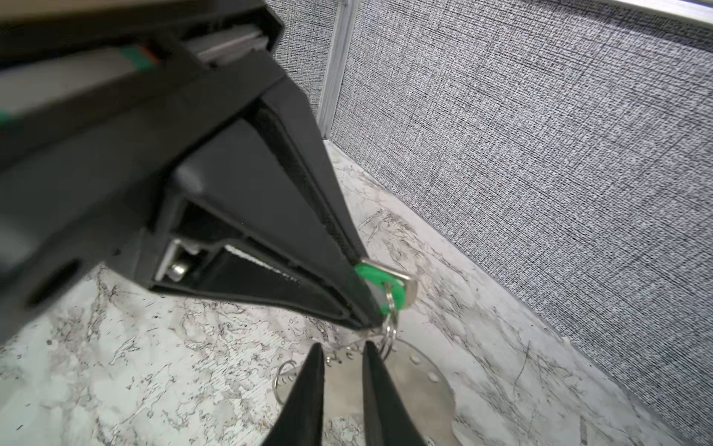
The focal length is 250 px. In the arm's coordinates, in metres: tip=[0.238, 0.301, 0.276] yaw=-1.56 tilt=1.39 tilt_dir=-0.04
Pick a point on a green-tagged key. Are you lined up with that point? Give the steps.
Green-tagged key: pixel (379, 283)
Going straight down, the gripper lands at: (343, 356)
Error right in the image ~ 0.005 m
Error up in the image ~ 0.010 m
Image right, in the arm's axes = (cos(yaw), sin(yaw)) = (cos(-1.56), sin(-1.56)) = (0.011, -1.000)
Image up, in the arm's axes = (-sin(yaw), cos(yaw)) = (1.000, 0.011)
Move = error right * image right + error up * image up = 0.005 * (0.011, -1.000) + 0.010 * (1.000, 0.011) = (0.010, -0.005) m
Target = tip + move = (0.238, 0.301) + (0.010, -0.005) = (0.248, 0.296) m
Distance to move = sqrt(0.010**2 + (-0.005)**2) = 0.011 m
Lined up (within 0.02 m)? 0.011 < 0.02, so yes
